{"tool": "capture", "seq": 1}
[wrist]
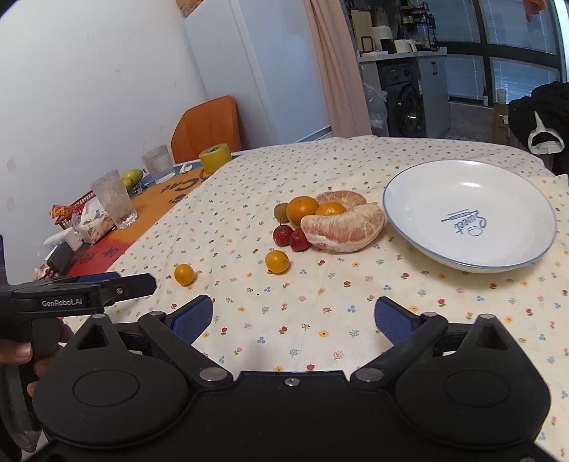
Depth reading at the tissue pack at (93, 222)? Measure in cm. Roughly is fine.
51
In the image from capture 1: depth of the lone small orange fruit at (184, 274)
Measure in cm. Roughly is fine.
30
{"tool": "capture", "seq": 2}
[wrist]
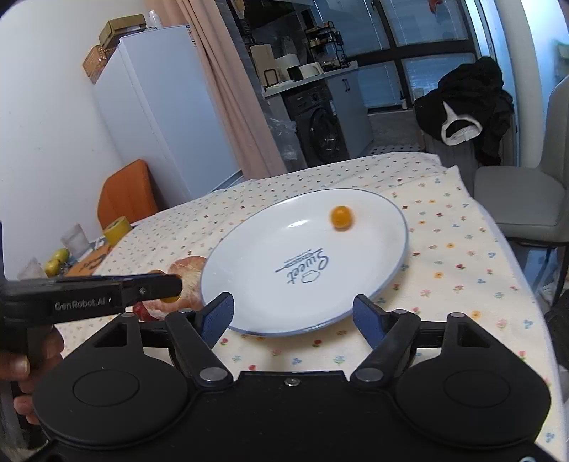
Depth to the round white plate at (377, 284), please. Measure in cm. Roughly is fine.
18
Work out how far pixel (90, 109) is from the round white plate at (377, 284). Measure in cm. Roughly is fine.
164
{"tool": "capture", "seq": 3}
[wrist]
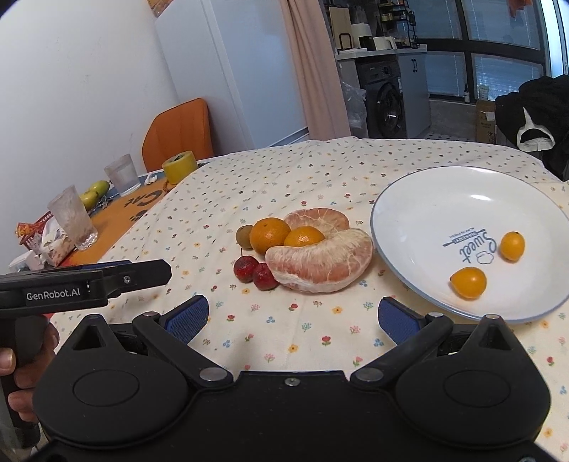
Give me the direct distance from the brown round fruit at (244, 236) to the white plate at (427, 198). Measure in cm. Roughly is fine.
20
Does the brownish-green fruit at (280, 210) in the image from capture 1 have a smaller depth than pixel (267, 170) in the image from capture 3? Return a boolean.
True
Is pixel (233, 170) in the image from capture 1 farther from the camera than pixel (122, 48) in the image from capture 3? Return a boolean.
False
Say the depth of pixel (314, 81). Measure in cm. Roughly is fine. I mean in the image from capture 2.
171
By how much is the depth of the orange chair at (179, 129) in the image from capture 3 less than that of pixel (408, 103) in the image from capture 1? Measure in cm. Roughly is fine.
51
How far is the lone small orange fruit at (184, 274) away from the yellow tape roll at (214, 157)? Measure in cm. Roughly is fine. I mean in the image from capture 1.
40
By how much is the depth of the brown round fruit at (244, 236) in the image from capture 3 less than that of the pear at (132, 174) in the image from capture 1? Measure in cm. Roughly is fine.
50
